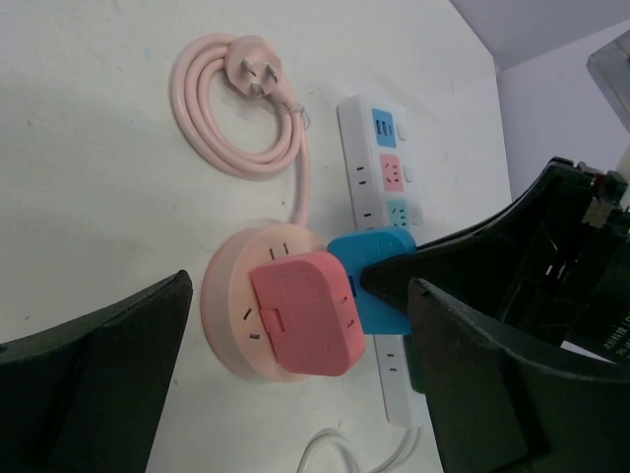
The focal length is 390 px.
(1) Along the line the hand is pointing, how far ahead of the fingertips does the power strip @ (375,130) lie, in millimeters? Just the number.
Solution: 215
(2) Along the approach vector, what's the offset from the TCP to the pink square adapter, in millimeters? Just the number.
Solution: 14
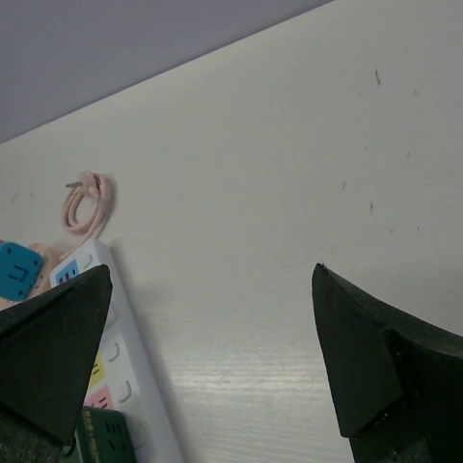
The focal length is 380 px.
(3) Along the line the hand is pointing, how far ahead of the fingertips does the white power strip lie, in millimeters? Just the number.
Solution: 28
